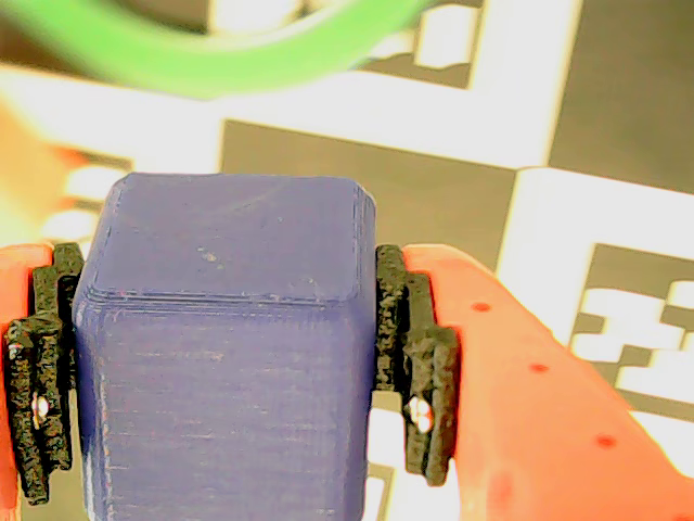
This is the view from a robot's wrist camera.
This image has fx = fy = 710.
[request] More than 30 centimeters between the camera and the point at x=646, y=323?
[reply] No
